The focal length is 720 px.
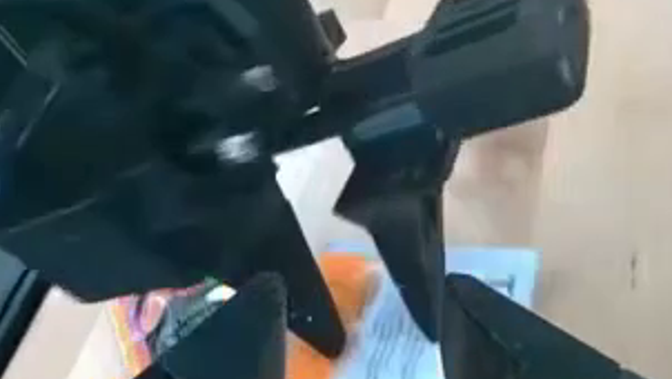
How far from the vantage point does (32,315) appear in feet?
1.16

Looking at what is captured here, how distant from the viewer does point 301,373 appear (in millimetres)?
258

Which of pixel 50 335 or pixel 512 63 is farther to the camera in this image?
pixel 50 335

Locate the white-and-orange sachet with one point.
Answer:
[426, 353]

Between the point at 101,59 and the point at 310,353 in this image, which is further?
the point at 310,353

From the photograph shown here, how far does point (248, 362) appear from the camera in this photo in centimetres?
7.5

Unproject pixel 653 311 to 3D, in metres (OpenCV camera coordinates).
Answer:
(0.096, 0.037, 0.222)

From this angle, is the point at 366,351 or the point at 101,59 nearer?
the point at 101,59

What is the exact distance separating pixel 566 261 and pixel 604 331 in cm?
2.8

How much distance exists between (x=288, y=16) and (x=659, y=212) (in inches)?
5.54

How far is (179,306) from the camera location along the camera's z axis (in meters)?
0.30

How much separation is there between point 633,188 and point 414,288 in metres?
0.09

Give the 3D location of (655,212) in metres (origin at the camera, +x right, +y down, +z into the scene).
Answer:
(0.105, 0.008, 0.243)

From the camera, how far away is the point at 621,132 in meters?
0.27

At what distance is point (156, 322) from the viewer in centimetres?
30.2

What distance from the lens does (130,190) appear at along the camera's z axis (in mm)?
172

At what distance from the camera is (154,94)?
0.586 feet

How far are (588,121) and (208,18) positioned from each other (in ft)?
0.53
